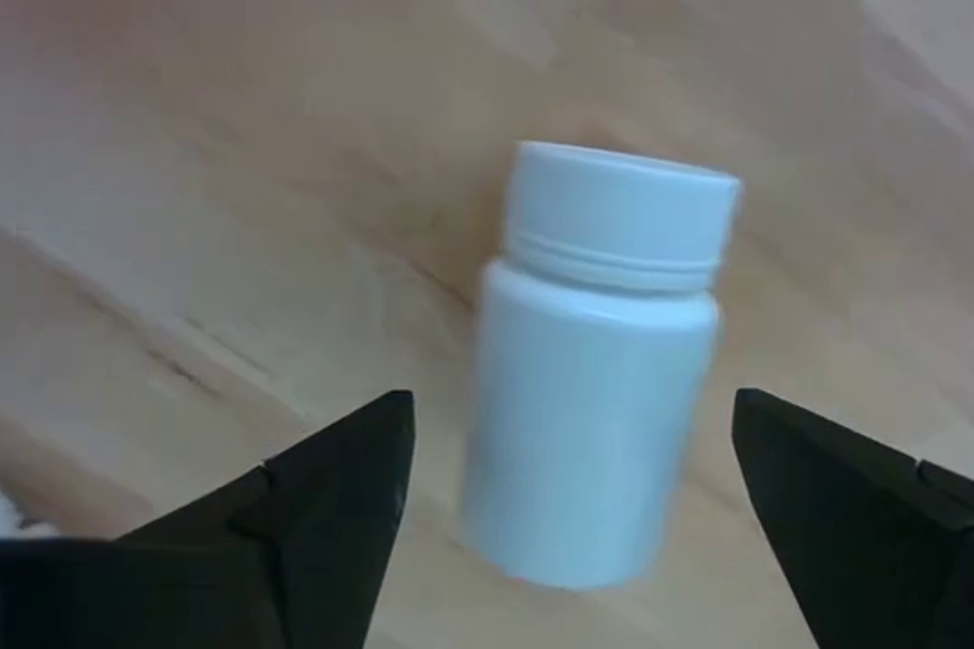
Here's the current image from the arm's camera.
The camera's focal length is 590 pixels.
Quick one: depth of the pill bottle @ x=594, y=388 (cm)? 8.8 centimetres
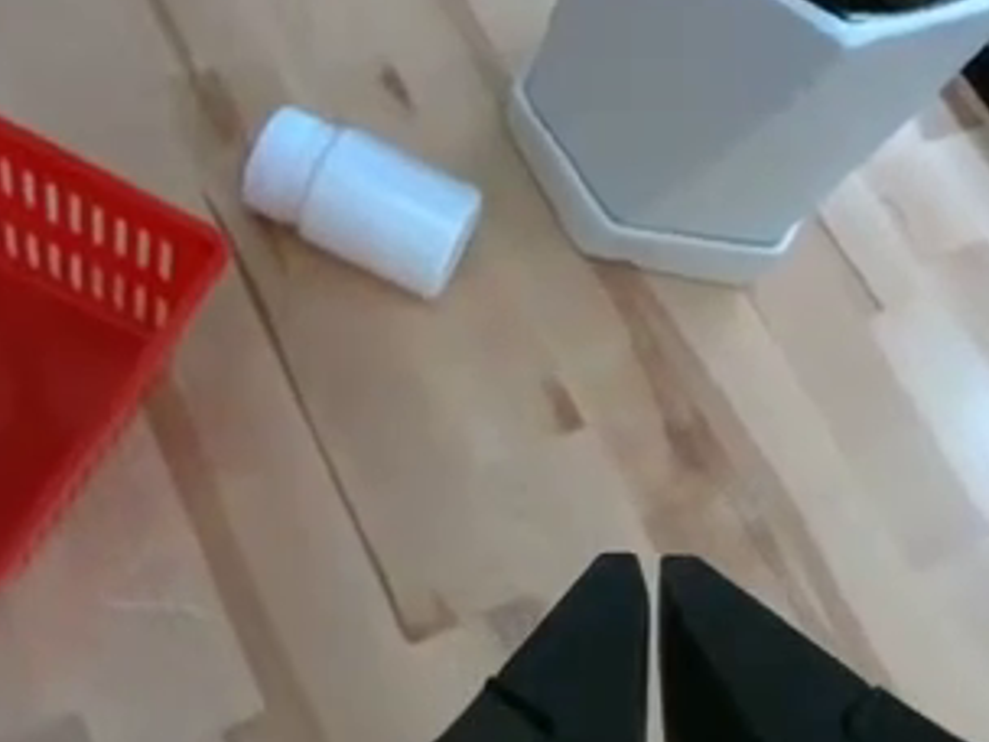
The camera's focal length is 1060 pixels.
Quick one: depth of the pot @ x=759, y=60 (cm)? 29.2 centimetres
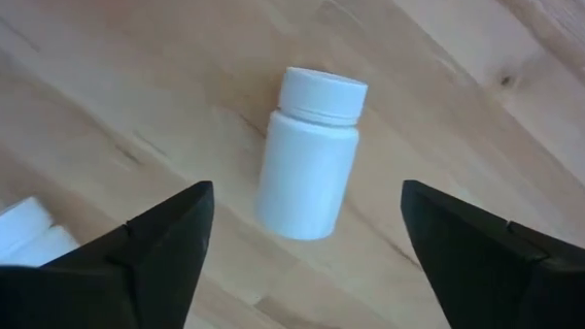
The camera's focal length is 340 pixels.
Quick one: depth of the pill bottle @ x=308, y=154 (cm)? 13.6 centimetres
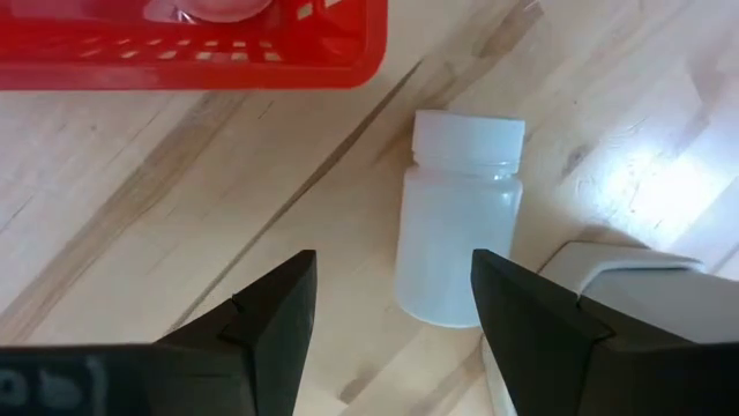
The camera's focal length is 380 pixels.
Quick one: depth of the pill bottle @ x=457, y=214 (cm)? 11.8 centimetres
